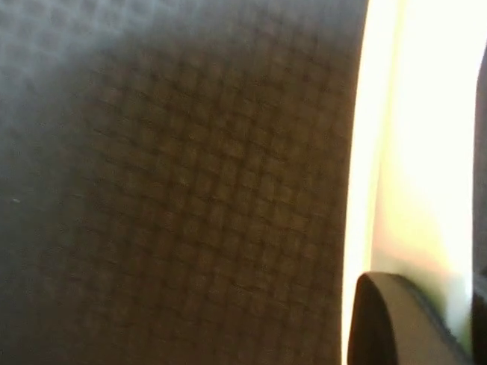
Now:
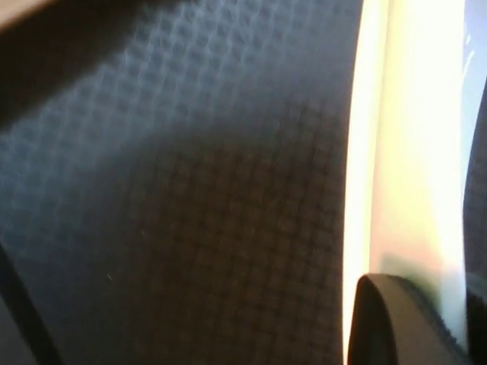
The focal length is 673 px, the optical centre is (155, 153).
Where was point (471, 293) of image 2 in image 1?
on the gripper
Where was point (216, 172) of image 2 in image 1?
[154, 79]
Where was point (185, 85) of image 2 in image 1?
out of view
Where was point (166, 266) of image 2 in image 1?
[87, 190]
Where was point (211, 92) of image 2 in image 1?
out of view
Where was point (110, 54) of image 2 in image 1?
out of view
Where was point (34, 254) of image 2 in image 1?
out of view
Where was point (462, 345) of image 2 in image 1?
on the gripper
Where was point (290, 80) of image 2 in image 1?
out of view
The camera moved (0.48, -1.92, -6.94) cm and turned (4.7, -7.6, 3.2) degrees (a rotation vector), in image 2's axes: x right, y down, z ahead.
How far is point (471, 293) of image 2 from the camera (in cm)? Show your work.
Same point in image 1: it moves with the camera, so can't triangulate
Estimated depth ≈ 10.3 cm
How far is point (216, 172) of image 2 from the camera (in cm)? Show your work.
Same point in image 1: (154, 79)
Lens distortion: small
Without the rotation = (154, 79) rotated by (-4.7, 7.6, -3.2) degrees = (241, 132)
Disparity in y = 132 - 172 = -40 px
Pixels from centre = 132 - 153 = -21 px
Depth = (focal length * move down - pixels from centre * move ahead) / disparity = (673 * (-1.92) - (-21) * (-6.94)) / (-40) = (-1292.16 - 145.74) / (-40) = -1437.9 / (-40) = 35.9 cm
